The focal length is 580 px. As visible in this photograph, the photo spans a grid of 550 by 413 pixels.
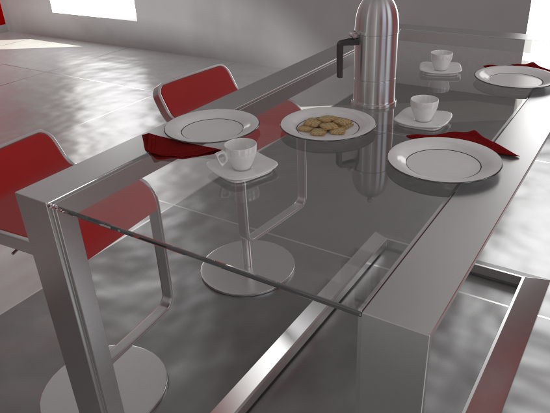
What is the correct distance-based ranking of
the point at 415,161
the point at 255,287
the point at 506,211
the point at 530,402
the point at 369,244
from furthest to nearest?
the point at 506,211 → the point at 255,287 → the point at 530,402 → the point at 415,161 → the point at 369,244

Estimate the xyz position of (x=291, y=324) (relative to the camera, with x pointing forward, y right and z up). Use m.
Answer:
(2.22, 0.06, -0.45)

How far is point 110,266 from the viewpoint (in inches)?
104

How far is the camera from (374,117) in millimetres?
1355

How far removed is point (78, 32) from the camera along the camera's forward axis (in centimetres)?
689

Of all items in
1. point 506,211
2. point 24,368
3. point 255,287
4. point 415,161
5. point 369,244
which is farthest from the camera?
point 506,211

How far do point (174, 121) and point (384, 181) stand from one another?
54 centimetres

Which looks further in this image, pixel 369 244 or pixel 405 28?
pixel 405 28

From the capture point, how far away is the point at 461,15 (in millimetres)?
4395

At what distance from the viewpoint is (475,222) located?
3.00ft

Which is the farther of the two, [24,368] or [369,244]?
[24,368]

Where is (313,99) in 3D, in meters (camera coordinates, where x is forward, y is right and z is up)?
(1.49, 0.10, 0.28)

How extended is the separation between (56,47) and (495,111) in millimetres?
6298

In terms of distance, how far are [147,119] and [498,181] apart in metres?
3.68

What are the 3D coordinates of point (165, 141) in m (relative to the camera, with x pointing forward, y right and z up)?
(1.26, -0.24, 0.14)

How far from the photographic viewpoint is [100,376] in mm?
1247

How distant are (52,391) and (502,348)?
156cm

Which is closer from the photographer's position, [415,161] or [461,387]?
[415,161]

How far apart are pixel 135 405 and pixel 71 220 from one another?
3.40 ft

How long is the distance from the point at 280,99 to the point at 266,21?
4.14 metres

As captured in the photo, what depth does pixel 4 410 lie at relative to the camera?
1929mm

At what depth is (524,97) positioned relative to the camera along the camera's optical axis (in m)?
1.44

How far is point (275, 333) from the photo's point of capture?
2195 mm
